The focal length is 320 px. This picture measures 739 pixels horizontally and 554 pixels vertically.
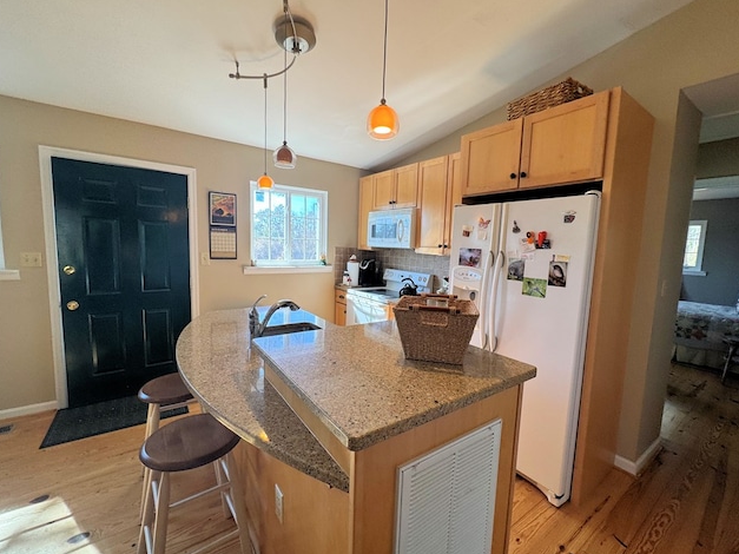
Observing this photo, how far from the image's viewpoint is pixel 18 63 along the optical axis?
1.91m

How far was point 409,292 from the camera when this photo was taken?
10.5 feet

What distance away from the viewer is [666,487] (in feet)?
6.26

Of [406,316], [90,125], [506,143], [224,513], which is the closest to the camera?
[406,316]

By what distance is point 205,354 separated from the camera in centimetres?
147

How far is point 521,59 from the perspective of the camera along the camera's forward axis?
84.4 inches

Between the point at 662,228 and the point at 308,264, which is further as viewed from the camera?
the point at 308,264

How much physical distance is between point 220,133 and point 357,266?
6.39ft

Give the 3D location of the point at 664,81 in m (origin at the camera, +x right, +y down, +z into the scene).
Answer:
(1.75, -1.16, 1.88)

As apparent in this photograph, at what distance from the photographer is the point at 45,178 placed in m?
2.36

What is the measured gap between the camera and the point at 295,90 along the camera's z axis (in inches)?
91.2

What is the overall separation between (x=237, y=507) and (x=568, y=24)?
301 cm

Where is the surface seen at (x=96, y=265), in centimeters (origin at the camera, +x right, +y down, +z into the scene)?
(-226, -9, 260)

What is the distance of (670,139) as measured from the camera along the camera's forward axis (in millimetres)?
1843

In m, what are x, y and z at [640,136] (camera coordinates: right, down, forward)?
(1.53, -0.79, 1.78)

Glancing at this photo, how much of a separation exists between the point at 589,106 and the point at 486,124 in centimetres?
126

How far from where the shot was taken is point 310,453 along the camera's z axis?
2.75 feet

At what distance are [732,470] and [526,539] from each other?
161 cm

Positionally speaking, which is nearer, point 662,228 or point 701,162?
point 662,228

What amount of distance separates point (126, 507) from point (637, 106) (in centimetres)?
349

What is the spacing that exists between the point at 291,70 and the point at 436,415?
7.47 ft

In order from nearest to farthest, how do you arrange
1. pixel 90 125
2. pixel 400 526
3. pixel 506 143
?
pixel 400 526 < pixel 506 143 < pixel 90 125

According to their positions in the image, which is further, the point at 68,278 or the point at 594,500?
the point at 68,278
